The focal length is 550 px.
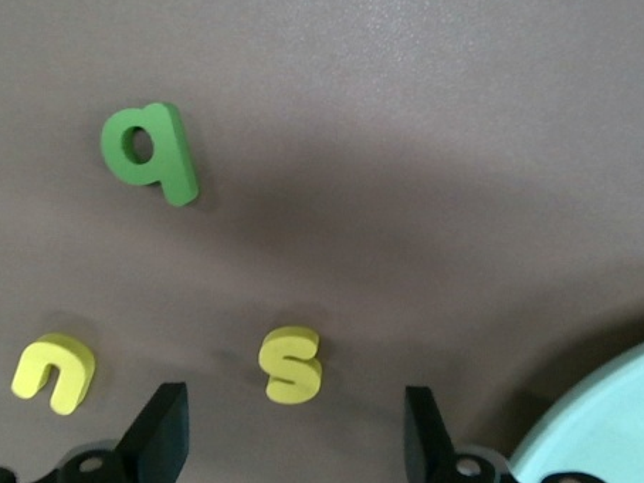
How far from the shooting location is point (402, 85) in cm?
16.8

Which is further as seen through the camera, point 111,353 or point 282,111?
point 111,353

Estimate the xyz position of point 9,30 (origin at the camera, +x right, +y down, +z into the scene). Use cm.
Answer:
(-9.9, -6.7, 17.1)

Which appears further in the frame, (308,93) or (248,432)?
(248,432)

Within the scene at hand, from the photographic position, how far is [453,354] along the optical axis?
0.188m

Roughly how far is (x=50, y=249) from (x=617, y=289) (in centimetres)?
19.1

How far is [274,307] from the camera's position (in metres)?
0.189

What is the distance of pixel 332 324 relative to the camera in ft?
0.619

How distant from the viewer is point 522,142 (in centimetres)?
17.0

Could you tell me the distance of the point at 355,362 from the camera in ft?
0.629

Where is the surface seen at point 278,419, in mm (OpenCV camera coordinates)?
(-15, 63, 199)

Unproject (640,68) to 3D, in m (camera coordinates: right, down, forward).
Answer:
(0.097, -0.053, 0.162)

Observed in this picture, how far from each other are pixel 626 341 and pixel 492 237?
0.059 m

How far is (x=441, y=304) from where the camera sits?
0.604 ft

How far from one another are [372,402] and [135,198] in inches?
4.21

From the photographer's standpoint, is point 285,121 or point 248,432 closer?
point 285,121

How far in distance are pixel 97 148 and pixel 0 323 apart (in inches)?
2.88

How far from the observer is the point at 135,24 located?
6.62 inches

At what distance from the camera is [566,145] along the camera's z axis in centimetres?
16.9

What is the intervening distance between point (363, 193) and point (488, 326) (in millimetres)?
62
